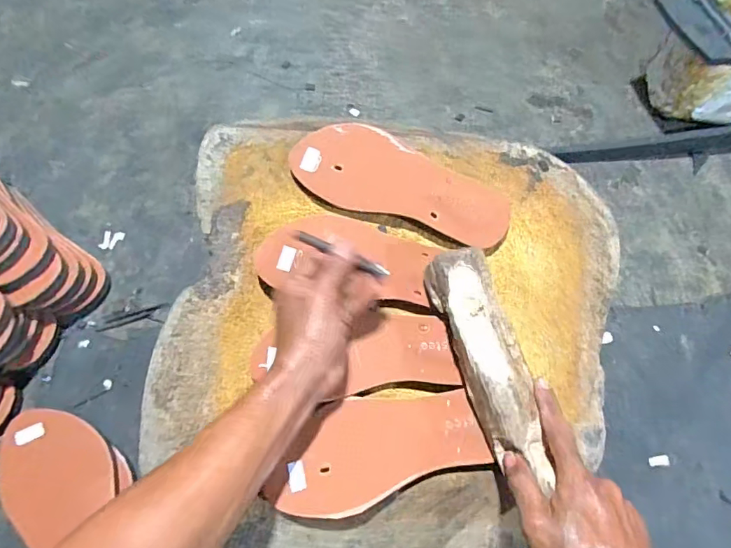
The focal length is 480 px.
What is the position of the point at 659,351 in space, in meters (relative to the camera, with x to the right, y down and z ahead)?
(0.356, 0.094, 0.554)

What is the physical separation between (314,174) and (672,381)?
0.479m

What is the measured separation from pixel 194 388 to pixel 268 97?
1.460ft

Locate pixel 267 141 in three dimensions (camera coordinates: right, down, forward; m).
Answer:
(-0.107, -0.148, 0.547)

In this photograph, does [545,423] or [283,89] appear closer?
[545,423]

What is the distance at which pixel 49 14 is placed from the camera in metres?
0.745

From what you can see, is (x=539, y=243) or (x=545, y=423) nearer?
(x=545, y=423)

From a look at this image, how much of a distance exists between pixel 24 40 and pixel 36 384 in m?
0.500

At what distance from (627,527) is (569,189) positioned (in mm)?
343

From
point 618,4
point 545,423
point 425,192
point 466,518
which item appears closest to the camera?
point 545,423

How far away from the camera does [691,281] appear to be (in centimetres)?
59.1

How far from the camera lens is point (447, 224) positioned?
52.1 cm

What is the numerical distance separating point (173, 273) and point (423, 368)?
0.334 metres

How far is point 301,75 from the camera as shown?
73.0 centimetres

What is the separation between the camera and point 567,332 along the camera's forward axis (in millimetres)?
493

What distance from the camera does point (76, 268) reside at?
55.5cm

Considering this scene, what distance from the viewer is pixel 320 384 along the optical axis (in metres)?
0.410

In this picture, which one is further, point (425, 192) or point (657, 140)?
point (657, 140)

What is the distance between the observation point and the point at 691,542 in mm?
491

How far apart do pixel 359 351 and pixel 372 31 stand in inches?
21.48

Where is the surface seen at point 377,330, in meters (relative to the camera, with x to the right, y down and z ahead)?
(0.013, 0.057, 0.486)

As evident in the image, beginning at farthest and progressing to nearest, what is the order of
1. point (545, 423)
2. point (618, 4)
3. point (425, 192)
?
point (618, 4) > point (425, 192) > point (545, 423)

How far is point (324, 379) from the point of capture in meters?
0.412
